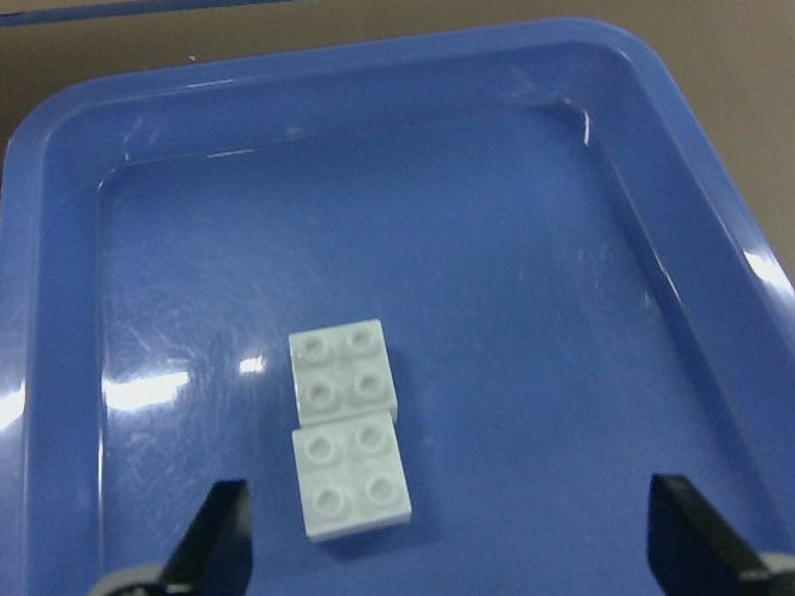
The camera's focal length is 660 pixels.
For pointing at the tray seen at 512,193, the required shift in the wrist image is up.
The fingertips would draw even with the block seen at 353,482 after a forward move of 39 millimetres.
In the pointing direction, the distance still to close between the jaws and the tray is 129 millimetres.
